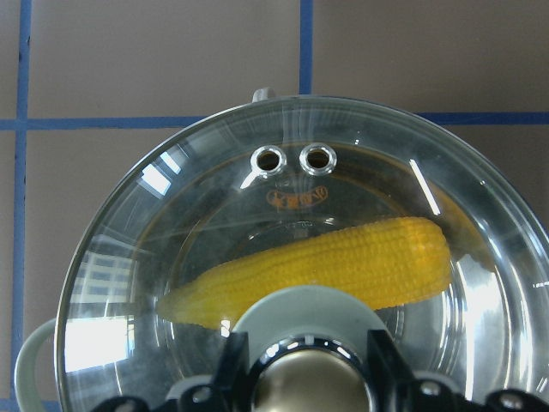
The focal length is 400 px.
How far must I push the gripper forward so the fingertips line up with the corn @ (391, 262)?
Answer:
Around 6.4cm to go.
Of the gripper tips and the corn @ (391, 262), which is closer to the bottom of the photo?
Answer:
The gripper tips are nearer the bottom of the photo than the corn @ (391, 262).
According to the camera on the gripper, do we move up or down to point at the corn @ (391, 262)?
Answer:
Needs to go up.
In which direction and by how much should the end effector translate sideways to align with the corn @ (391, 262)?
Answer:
Just about 5.2cm to the right.
